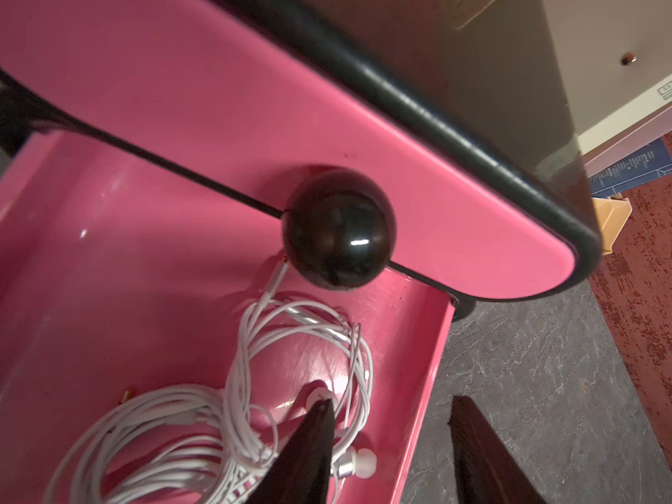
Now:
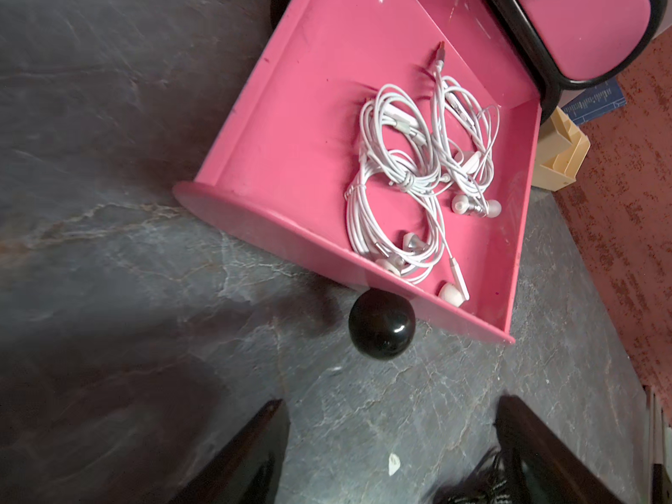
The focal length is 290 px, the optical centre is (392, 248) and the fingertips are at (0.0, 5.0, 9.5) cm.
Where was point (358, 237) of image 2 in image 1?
out of view
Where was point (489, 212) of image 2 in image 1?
[360, 472]
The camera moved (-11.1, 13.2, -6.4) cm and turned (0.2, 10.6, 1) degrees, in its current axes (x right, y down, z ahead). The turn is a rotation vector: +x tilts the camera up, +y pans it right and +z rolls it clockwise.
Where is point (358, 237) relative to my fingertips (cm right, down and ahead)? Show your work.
Match in image 1: out of view, so can't triangulate
Estimated depth ≈ 14.2 cm
Right of the camera = (x − centre x) × depth ÷ focal length = (358 − 392) × 14.2 ÷ 290 = -1.7 cm
Down from the camera = (y − centre y) × depth ÷ focal length = (237 − 248) × 14.2 ÷ 290 = -0.5 cm
From the fingertips = (right, down, depth) − fingertips = (-1.7, -0.5, 14.2) − (0.0, 5.0, 9.5) = (-1.7, -5.5, 4.7) cm
If I closed now, would that point be between the fingertips? no
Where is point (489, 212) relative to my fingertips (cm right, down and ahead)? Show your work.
Match in image 1: (360, 472)
Lens distortion: small
Corrected for the turn = (360, 472) rotated by (-0.2, -10.6, -1) degrees = (308, 483)
Disparity in y = 483 − 212 = 271 px
Pixels from centre = 483 − 248 = 235 px
Depth = (focal length × move down − pixels from centre × move ahead) ÷ disparity = (290 × 13.2 − 235 × (-6.4)) ÷ 271 = (3828 − (-1504)) ÷ 271 = 5332 ÷ 271 = 19.7 cm
Right of the camera = (x − centre x) × depth ÷ focal length = (489 − 392) × 19.7 ÷ 290 = 6.6 cm
Down from the camera = (y − centre y) × depth ÷ focal length = (212 − 248) × 19.7 ÷ 290 = -2.4 cm
From the fingertips = (right, down, depth) − fingertips = (6.6, -2.4, 19.7) − (0.0, 5.0, 9.5) = (6.6, -7.4, 10.2) cm
If I closed now, would that point be between the fingertips? no
